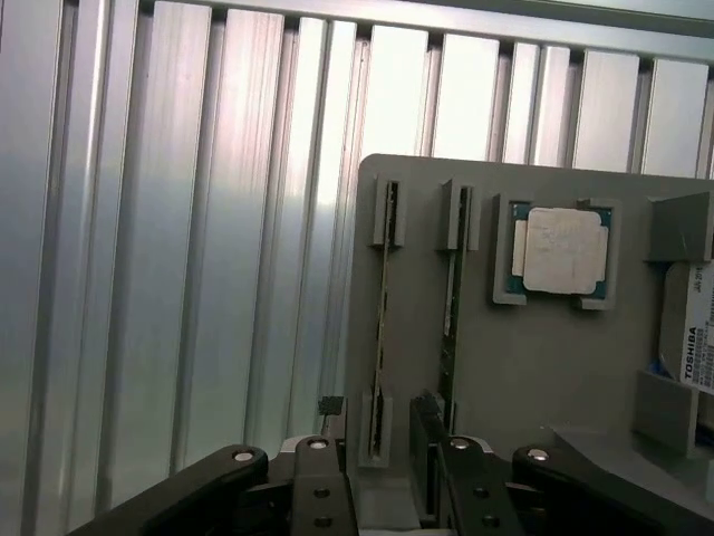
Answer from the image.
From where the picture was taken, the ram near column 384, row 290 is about 22.7 cm away.
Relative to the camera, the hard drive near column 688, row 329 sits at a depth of 21.3 cm.
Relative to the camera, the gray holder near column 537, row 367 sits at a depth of 23.7 cm.
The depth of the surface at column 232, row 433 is 24.2 cm.
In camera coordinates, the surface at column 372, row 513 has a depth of 21.5 cm.
